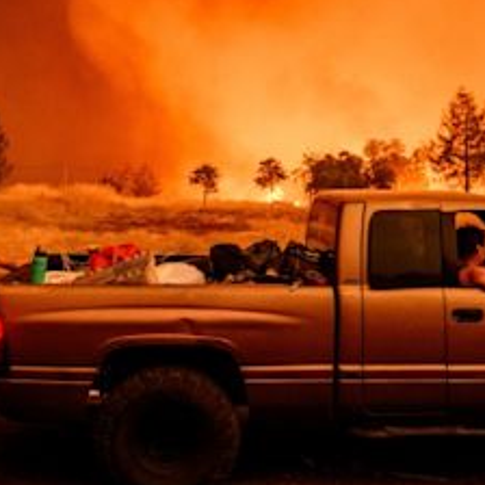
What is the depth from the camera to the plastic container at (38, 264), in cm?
512.5
